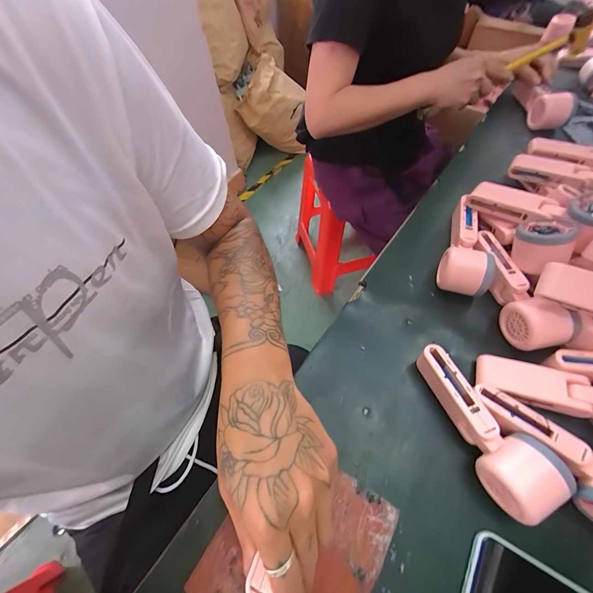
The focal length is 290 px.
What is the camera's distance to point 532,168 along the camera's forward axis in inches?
17.73

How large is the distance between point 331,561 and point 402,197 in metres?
0.76

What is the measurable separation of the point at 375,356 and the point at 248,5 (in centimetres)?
162.1

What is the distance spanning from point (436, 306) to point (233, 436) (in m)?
0.32

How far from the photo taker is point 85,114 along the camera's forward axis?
0.19 metres

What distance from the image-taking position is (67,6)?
168 millimetres

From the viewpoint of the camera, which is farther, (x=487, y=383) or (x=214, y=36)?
(x=214, y=36)

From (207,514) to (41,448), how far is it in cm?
16.2

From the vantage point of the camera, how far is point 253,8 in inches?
50.13

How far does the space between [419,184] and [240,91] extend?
119.3 centimetres

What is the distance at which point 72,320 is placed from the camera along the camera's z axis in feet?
0.71

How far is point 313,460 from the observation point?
205 mm

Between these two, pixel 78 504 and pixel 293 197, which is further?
pixel 293 197

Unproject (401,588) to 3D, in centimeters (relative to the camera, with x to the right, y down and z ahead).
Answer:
(9.4, 26.1, 26.3)

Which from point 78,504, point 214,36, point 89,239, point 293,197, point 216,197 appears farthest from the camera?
point 293,197

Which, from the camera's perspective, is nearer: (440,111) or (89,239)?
(89,239)

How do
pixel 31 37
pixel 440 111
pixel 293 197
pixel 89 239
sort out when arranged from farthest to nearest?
pixel 293 197 > pixel 440 111 > pixel 89 239 > pixel 31 37

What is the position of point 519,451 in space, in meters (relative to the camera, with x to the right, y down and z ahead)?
(0.206, 0.143, 0.271)

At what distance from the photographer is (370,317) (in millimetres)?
406

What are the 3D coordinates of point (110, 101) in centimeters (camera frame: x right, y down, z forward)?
(-12.3, -12.9, 19.5)

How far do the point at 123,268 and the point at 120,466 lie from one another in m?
0.26

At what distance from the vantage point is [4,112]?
0.528 ft

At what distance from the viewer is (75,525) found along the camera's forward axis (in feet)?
1.28
